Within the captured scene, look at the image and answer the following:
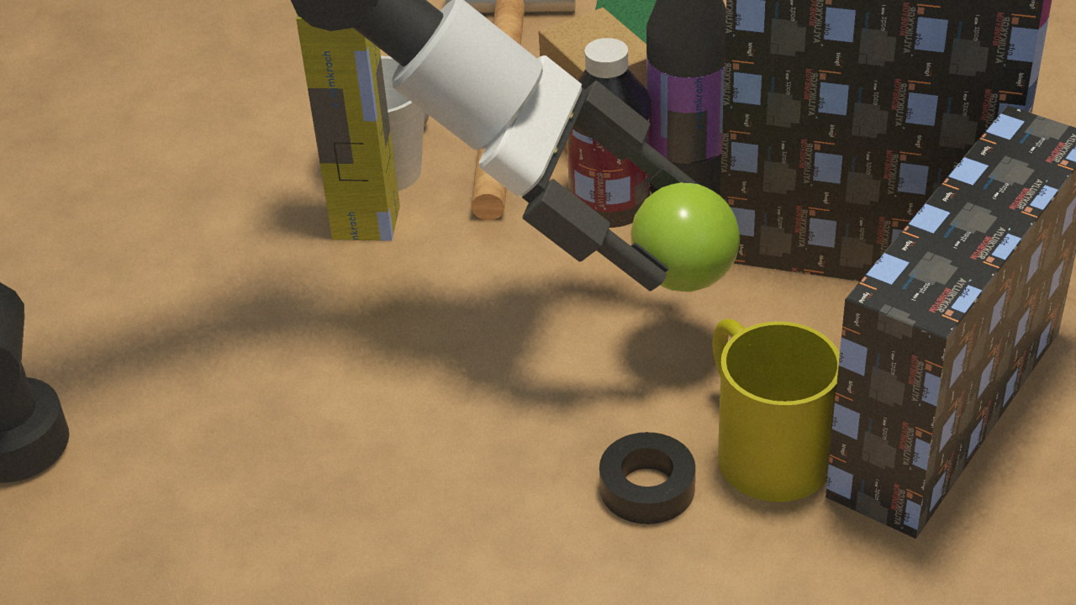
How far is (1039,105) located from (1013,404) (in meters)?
0.336

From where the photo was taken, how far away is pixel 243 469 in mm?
1099

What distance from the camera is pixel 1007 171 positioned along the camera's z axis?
3.358ft

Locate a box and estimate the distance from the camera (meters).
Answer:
(953, 321), 0.929 meters

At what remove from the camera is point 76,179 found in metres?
1.335

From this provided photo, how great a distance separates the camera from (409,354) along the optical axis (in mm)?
1171

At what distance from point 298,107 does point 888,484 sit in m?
0.611

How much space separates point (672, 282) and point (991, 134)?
8.47 inches

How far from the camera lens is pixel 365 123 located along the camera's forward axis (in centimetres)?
119.0

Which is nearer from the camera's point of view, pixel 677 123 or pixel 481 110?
pixel 481 110

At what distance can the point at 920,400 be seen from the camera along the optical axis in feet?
3.147

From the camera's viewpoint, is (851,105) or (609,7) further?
(609,7)

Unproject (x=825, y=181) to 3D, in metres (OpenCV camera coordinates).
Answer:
(0.193, -0.081, 1.154)

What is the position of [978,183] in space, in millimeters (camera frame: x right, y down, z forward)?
(260, -70, 1016)

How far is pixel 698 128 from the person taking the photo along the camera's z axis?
1.228 meters

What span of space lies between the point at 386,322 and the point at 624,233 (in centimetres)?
19.0

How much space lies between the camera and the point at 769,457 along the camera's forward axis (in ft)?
3.386

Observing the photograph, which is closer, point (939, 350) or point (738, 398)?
point (939, 350)
